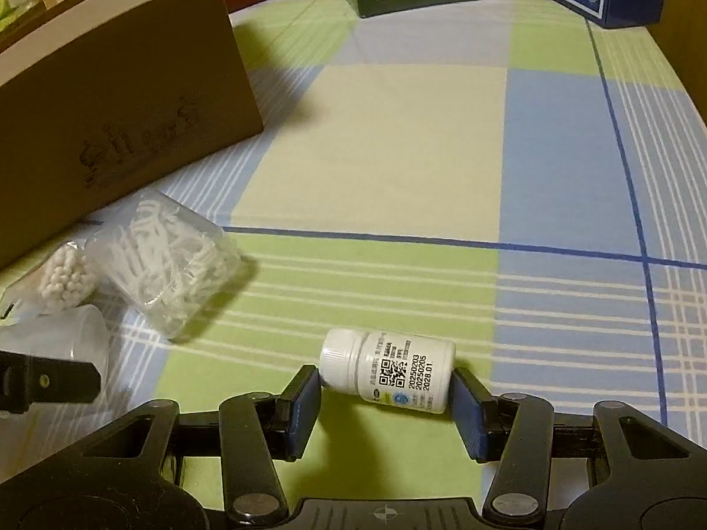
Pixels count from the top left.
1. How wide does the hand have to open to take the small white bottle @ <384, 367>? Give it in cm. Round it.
approximately 2cm
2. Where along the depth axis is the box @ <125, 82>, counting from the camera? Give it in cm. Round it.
approximately 21cm
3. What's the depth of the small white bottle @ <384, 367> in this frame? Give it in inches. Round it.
approximately 5in
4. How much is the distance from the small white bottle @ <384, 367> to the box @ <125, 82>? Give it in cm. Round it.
approximately 22cm
